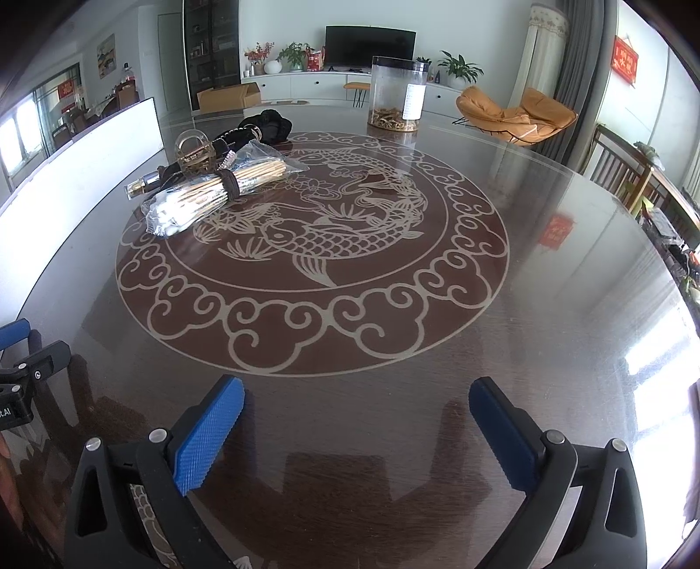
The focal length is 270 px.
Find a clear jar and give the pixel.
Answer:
(398, 94)

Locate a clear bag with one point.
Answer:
(205, 197)

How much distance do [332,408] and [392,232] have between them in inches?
5.12

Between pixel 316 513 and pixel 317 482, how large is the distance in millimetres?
14

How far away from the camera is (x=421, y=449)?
0.339 feet

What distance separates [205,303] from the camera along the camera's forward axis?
14.5 cm

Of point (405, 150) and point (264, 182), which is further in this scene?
point (405, 150)

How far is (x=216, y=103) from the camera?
2.207 metres

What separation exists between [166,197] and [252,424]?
0.559 ft

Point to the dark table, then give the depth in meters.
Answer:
(547, 307), 0.159 meters

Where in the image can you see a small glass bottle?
(146,184)

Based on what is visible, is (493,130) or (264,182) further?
(493,130)

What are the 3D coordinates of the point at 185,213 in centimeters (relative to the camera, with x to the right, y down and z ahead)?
(-12.8, -6.3, 16.8)

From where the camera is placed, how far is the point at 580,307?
161 millimetres

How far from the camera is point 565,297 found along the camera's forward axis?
166 millimetres

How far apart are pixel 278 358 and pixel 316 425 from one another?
0.126ft

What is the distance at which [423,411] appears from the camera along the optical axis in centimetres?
11.5

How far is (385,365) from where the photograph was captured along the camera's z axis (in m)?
0.129

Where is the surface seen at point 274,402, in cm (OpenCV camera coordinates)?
(-3.7, 4.8, 11.4)

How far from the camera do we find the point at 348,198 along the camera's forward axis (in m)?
0.218

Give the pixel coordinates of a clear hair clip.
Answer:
(194, 153)

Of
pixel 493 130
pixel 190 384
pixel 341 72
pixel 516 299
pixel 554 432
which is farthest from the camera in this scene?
pixel 341 72
